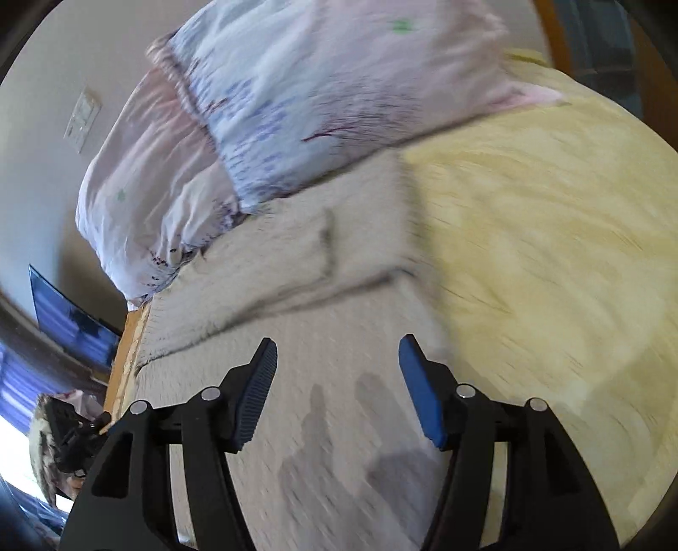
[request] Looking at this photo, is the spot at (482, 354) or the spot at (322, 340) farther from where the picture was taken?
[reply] The spot at (322, 340) is deeper.
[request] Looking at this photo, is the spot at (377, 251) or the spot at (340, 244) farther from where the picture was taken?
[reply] The spot at (340, 244) is deeper.
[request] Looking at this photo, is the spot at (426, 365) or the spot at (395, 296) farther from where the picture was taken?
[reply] The spot at (395, 296) is deeper.
